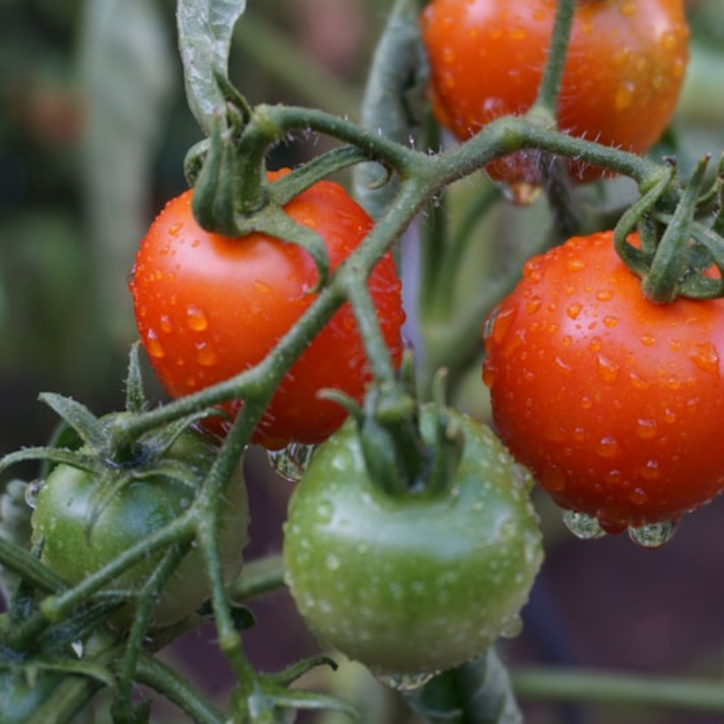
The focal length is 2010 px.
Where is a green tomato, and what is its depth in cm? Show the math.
Location: (411, 556)
Endpoints: (287, 566), (541, 545)
Span in the image = √((541 - 287)² + (566 - 545)²) = 255 px
Real span ≈ 2.4 cm
Distance = focal length × real span / span in the image = 2010 × 2.4 / 255 = 18.9 cm
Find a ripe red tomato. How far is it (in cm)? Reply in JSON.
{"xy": [628, 386], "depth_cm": 20.6}
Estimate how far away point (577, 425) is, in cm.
20.8
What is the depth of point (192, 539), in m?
0.195
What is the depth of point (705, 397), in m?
0.207
